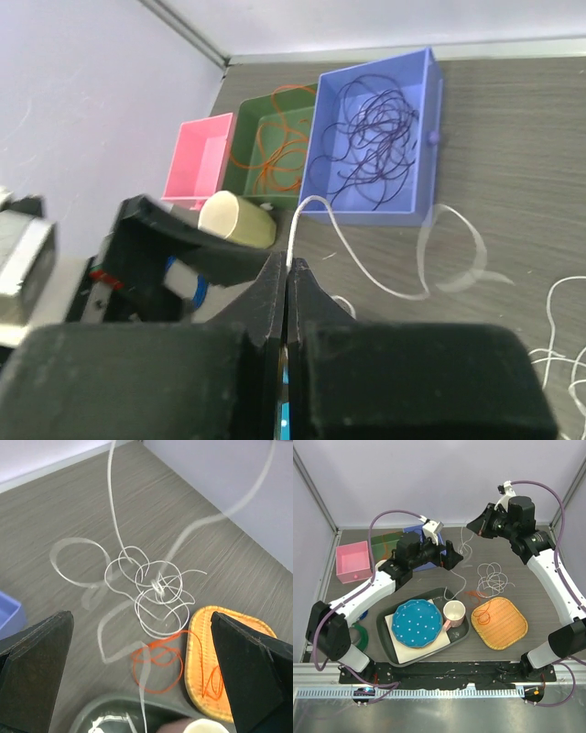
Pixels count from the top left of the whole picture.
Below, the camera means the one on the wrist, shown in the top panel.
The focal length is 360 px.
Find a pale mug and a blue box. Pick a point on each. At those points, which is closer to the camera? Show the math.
Pale mug: pixel (236, 220), depth: about 51.5 cm
Blue box: pixel (415, 197), depth: about 41.4 cm
Compare the depths: 41.4 < 51.5
Closer to the camera: blue box
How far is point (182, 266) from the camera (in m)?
0.271
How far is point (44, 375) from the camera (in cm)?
3.1
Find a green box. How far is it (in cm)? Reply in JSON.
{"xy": [271, 148], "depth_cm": 67.1}
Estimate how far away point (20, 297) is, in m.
0.161
